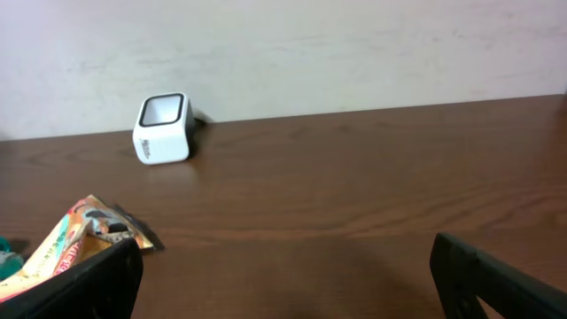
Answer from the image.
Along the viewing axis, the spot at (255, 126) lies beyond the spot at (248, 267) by 29.0 centimeters.
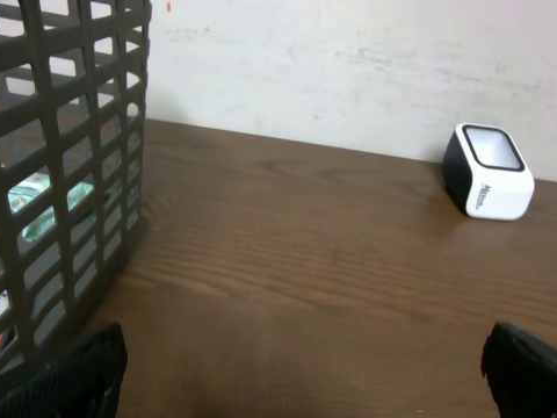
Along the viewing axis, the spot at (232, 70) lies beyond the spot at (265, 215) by 13.4 centimeters.
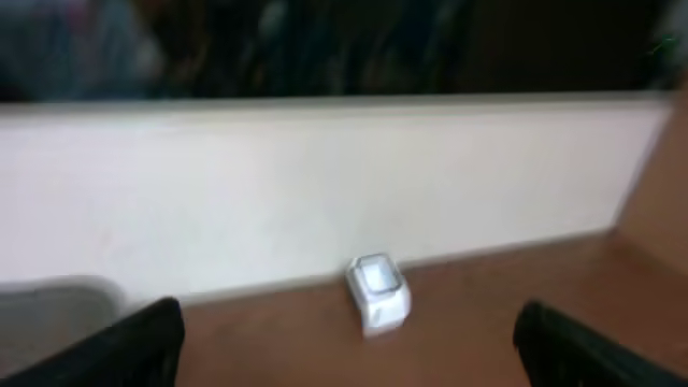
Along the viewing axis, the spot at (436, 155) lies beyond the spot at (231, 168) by 11.4 centimeters.
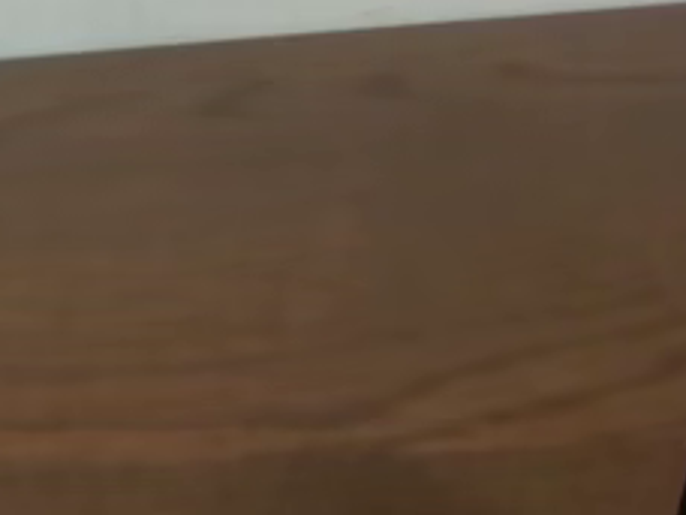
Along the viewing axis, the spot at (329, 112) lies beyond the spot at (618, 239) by 9.2 centimeters.
